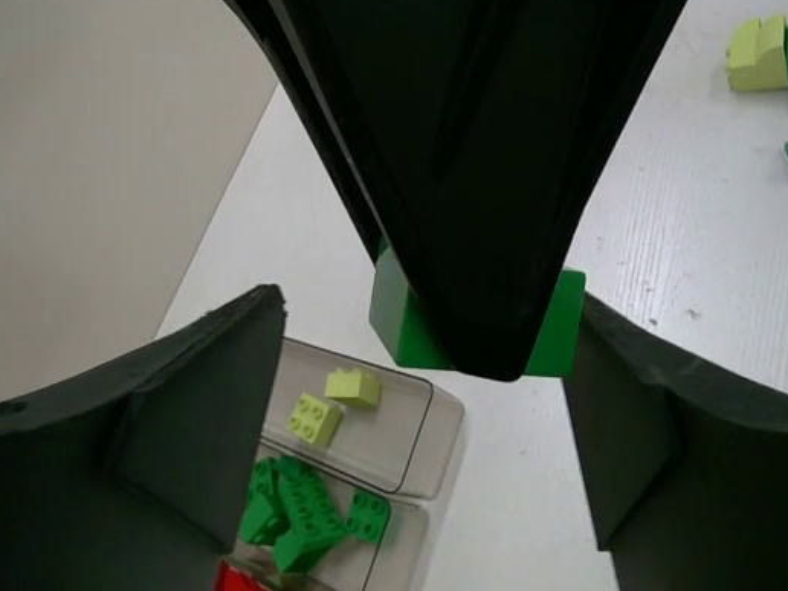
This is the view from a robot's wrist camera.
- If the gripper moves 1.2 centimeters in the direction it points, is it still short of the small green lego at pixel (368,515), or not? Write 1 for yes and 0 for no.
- 1
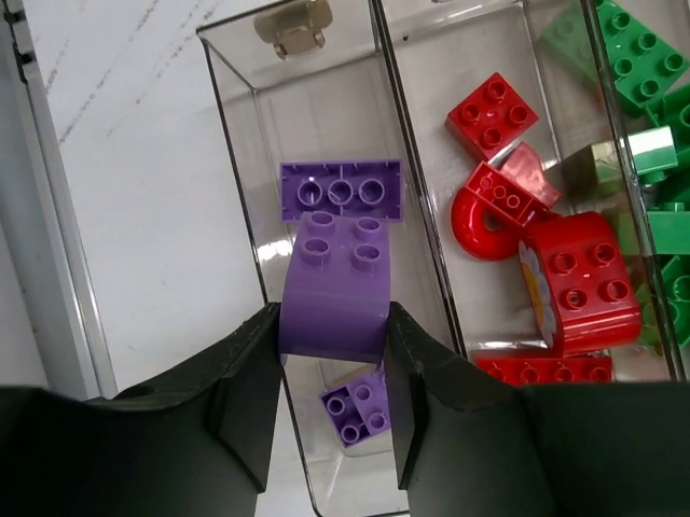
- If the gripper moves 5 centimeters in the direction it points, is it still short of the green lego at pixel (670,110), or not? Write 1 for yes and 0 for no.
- 1
